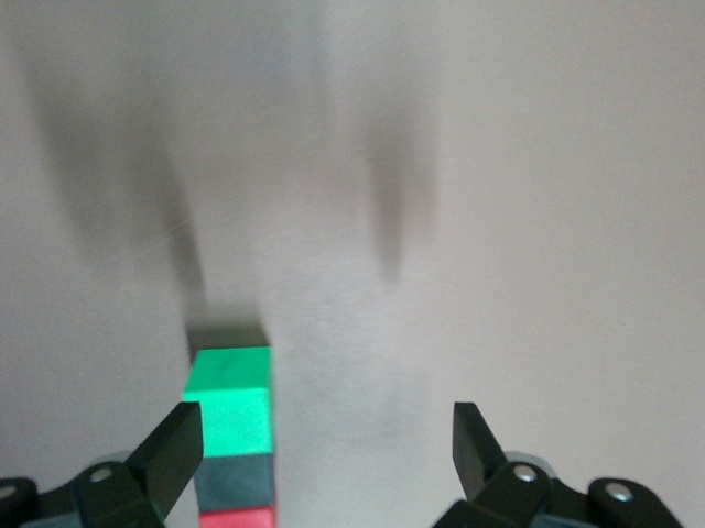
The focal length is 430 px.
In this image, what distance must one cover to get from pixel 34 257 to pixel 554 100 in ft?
0.758

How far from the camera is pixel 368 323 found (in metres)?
0.207

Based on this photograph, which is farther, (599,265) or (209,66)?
(599,265)

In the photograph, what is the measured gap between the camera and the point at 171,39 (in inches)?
6.25

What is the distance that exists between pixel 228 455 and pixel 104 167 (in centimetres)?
12.6

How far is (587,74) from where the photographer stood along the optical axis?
179 millimetres

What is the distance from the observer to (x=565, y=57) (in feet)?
0.576

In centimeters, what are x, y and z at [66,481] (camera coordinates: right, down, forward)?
(-14.8, 10.9, 21.6)

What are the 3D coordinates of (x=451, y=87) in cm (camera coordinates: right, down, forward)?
(3.9, -7.5, 17.5)

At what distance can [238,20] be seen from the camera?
6.27 inches

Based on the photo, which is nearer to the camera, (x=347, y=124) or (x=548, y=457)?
(x=347, y=124)

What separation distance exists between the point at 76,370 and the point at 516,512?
197mm

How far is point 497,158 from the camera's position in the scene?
18.7 cm

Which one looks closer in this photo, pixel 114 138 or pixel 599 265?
pixel 114 138

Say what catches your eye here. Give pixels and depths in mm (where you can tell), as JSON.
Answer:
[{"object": "red cube", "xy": [237, 517]}, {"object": "black cube", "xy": [235, 482], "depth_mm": 174}, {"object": "green cube", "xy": [228, 402], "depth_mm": 166}]

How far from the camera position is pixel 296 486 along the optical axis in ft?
0.765

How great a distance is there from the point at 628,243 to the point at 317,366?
16.4 cm

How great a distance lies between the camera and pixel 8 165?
0.167 m
